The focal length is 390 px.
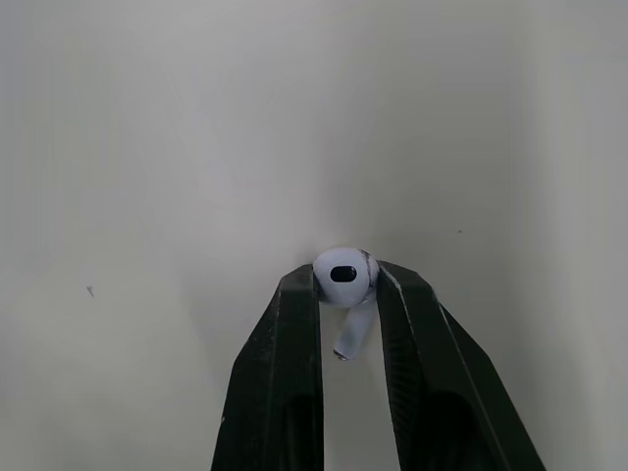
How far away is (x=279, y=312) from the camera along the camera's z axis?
7.4 cm

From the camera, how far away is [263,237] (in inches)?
4.27

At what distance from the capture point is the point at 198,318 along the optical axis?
11.6 cm

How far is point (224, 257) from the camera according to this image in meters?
0.112

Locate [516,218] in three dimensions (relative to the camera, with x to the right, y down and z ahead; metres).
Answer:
(0.054, -0.005, 0.103)

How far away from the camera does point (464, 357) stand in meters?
0.065

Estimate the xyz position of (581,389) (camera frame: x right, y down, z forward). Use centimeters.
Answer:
(8.0, 4.6, 11.4)

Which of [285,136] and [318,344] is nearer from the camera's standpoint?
[318,344]

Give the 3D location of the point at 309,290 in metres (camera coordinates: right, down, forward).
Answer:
(-0.001, 0.011, 0.079)

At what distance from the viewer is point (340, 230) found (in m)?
0.106

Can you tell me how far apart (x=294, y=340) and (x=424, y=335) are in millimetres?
23

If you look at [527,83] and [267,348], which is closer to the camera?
[267,348]

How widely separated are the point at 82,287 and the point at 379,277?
0.093 metres

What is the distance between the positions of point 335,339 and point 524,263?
0.057 metres

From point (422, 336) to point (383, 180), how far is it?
0.156ft

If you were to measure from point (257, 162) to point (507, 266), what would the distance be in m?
0.075

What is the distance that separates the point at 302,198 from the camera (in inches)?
4.13

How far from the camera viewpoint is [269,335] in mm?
70

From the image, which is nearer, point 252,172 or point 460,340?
point 460,340

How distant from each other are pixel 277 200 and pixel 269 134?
18mm

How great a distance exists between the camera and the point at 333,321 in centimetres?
10.1
